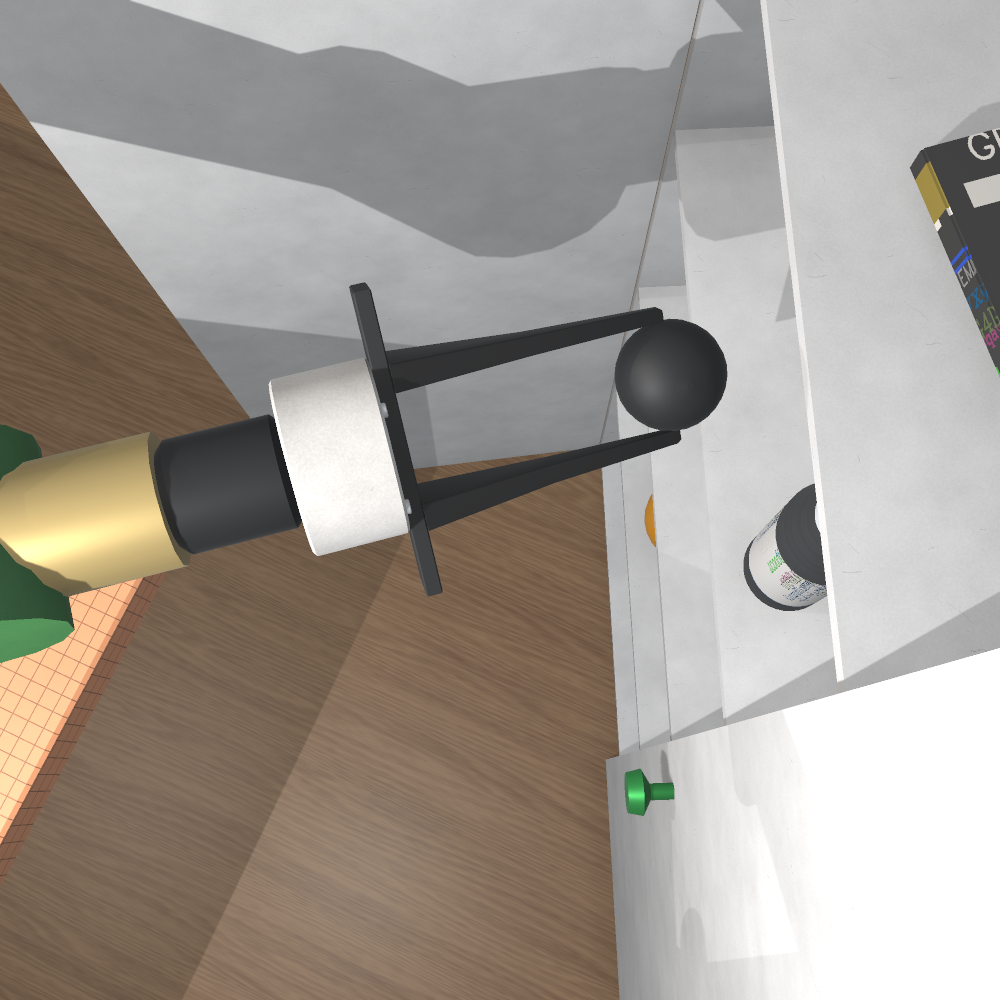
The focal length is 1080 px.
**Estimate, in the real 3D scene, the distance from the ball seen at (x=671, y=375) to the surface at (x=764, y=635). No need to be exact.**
The actual distance between the ball seen at (x=671, y=375) and the surface at (x=764, y=635) is close to 240 millimeters.

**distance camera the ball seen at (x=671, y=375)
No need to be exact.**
The photo places the ball seen at (x=671, y=375) at a depth of 368 millimeters.

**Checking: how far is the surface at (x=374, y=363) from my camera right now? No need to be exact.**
Seen from the camera, the surface at (x=374, y=363) lies at a depth of 356 millimeters.

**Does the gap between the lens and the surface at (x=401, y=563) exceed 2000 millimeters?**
No

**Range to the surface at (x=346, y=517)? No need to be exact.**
Seen from the camera, the surface at (x=346, y=517) lies at a depth of 355 millimeters.

